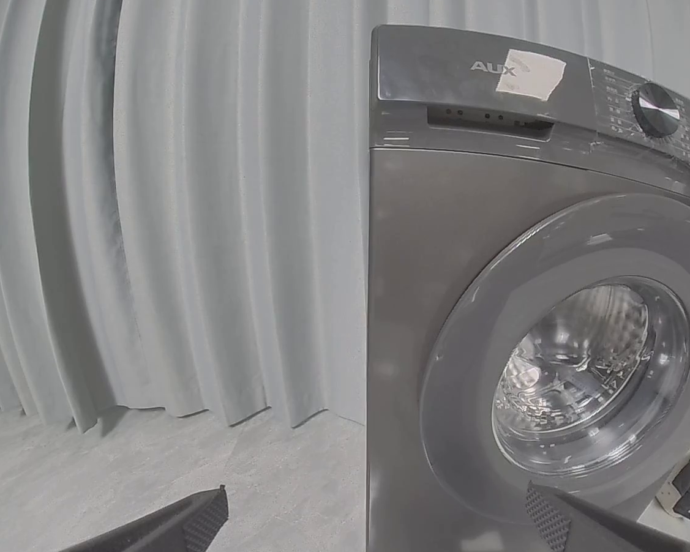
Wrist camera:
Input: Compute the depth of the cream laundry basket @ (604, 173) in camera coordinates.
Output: not found
Input: How far is point (569, 289) to the machine @ (469, 352)?
Output: about 12 cm
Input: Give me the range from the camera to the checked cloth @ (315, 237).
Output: no checked cloth visible
Input: Which has the larger distance to the camera, point (91, 444) or point (479, 272)?
Output: point (91, 444)
Input: What's the depth of point (327, 149) in this frame?
Output: about 78 cm
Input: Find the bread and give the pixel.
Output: not in this picture
Input: Point to the white pleated curtain.
Output: (152, 168)
